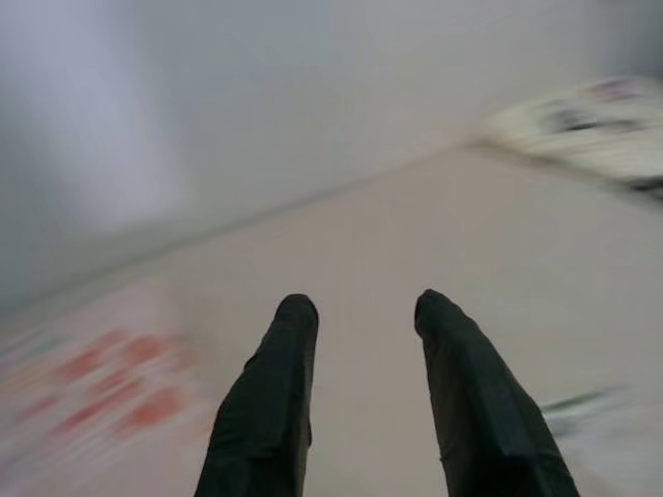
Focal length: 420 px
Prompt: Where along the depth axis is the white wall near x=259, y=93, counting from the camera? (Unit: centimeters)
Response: approximately 87.2 centimeters

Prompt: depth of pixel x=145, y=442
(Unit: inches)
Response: approximately 16.0 inches

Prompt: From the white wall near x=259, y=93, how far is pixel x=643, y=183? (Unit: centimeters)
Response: approximately 83.0 centimeters

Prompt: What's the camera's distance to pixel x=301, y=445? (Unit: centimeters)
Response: approximately 6.9 centimeters

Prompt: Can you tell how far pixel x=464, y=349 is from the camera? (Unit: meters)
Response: approximately 0.078 meters

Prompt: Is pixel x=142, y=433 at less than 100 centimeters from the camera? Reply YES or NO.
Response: YES

